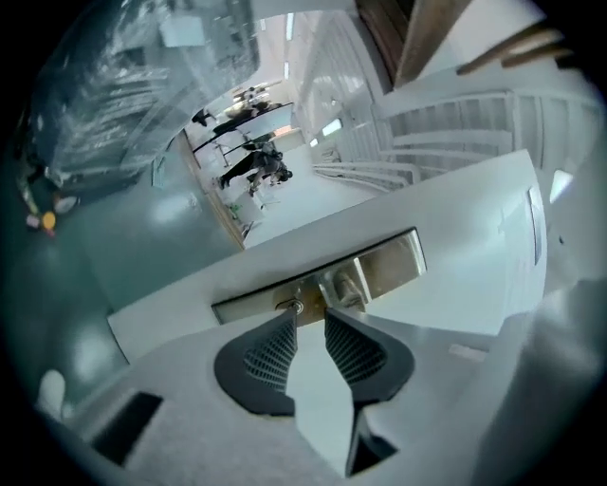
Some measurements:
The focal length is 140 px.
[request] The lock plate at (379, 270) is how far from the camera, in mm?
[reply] 148
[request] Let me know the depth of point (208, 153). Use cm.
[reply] 202.4
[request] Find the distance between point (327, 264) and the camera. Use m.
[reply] 0.149
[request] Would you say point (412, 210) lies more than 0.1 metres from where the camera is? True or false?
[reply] True.
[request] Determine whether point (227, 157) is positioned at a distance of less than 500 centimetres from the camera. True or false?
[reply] True.
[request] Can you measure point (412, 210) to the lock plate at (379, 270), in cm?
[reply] 8.2
